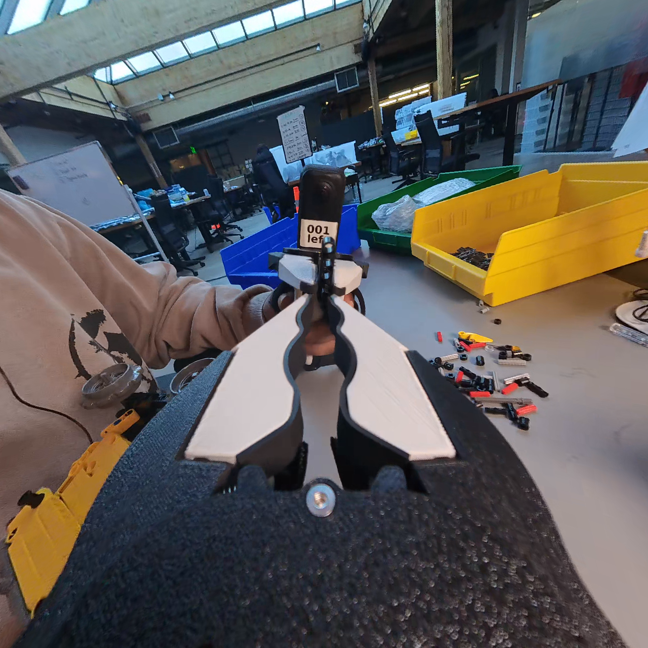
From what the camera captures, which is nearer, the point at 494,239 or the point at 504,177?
the point at 494,239

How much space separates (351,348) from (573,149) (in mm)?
6228

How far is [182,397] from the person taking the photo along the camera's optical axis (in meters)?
0.078

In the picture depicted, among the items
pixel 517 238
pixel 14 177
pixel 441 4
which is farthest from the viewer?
pixel 441 4

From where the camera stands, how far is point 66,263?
296 millimetres

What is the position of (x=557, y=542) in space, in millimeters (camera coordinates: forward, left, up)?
(50, -43, -41)

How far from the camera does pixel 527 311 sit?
13.15 inches

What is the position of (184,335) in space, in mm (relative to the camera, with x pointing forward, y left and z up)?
(386, 198, -17)

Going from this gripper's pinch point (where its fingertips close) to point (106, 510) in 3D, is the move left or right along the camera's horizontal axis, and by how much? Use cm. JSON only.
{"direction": "left", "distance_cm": 4.3}

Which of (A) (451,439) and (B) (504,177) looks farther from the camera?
(B) (504,177)

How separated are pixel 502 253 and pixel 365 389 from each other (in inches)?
12.42

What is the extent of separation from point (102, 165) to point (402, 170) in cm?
376.0

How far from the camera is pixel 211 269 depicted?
3.663m

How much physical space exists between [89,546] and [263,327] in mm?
72

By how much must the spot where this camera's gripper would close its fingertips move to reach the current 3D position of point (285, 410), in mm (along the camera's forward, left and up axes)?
(-79, 10, -38)

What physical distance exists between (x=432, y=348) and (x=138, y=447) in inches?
12.19

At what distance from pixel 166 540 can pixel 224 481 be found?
0.045 feet

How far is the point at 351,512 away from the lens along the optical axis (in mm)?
50

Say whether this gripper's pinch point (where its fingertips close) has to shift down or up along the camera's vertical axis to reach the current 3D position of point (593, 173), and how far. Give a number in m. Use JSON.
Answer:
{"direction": "up", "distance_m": 0.228}

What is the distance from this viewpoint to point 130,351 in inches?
12.46

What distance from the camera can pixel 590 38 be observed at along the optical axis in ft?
11.519

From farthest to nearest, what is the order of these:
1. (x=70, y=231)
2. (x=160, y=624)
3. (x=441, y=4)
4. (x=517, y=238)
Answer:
1. (x=441, y=4)
2. (x=70, y=231)
3. (x=517, y=238)
4. (x=160, y=624)

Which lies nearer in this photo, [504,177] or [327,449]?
[327,449]

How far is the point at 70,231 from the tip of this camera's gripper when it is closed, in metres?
0.364

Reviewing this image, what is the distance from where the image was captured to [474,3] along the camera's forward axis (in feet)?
16.393

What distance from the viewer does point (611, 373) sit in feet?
0.782

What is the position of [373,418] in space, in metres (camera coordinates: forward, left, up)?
(0.072, -0.013, -0.025)
